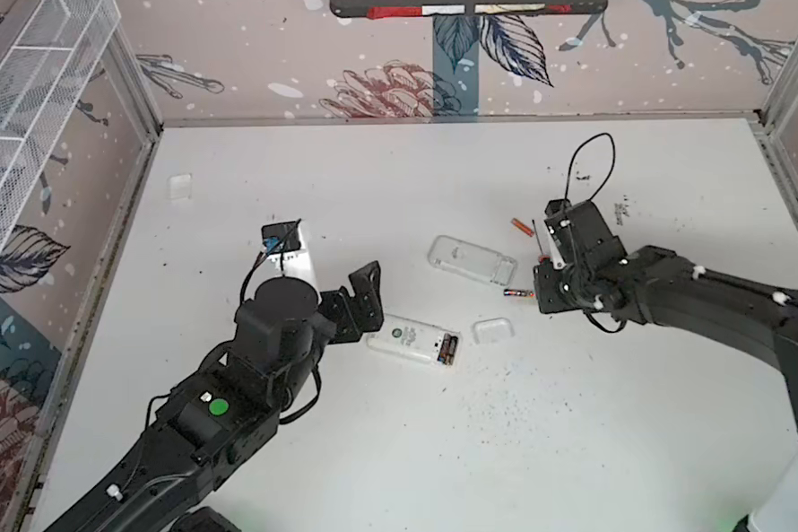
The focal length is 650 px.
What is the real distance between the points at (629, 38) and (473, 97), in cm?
30.0
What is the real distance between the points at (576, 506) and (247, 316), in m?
0.522
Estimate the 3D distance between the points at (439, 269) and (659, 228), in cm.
37.4
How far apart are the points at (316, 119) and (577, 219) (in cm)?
67.1
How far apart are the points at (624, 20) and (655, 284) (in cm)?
62.3
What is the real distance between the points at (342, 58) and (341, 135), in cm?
15.5
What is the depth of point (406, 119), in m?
1.284
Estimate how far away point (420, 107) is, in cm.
126.1
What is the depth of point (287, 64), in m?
1.191
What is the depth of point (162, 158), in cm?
120.2
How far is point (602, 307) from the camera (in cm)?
69.1
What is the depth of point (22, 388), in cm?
89.6
